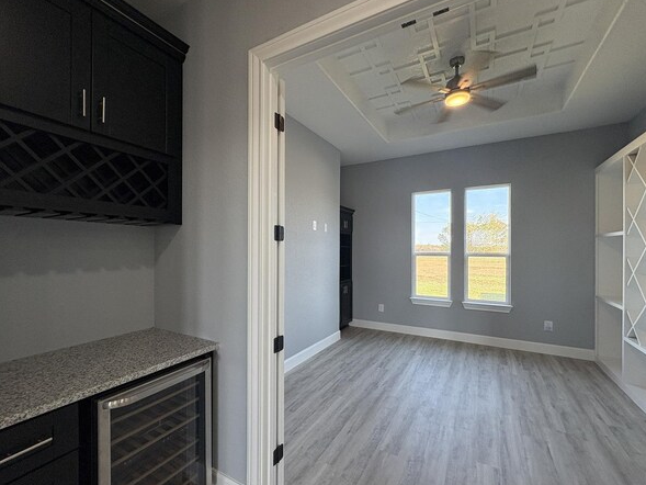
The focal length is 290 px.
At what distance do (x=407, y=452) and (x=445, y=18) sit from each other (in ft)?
10.2

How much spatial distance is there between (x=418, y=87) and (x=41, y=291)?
3077 mm

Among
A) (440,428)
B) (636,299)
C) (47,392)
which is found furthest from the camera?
(636,299)

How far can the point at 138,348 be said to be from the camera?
1.49 m

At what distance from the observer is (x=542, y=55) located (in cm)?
267

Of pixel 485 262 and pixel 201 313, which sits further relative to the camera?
pixel 485 262

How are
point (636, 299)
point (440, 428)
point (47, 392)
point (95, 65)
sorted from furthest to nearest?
point (636, 299), point (440, 428), point (95, 65), point (47, 392)

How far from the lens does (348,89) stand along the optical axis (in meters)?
2.91

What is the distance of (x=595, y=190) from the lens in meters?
3.67

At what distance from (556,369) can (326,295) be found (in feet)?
9.23

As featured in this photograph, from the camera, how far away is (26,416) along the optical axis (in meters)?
0.89

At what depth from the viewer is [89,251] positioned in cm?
163

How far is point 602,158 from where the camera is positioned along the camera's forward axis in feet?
12.0

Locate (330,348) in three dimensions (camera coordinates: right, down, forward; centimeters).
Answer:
(10, 148, 397)

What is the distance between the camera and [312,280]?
3701 mm

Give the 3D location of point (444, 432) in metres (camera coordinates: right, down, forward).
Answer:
(0.92, 1.44, 2.17)

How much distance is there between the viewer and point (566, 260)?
12.5 ft

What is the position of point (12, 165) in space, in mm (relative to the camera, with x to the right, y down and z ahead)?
(-1371, -339, 1238)

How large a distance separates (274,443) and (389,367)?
2.20 meters

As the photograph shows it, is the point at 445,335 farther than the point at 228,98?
Yes

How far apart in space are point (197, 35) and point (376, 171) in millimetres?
3705

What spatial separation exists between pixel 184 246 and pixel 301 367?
224 centimetres

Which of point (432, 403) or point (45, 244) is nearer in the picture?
point (45, 244)
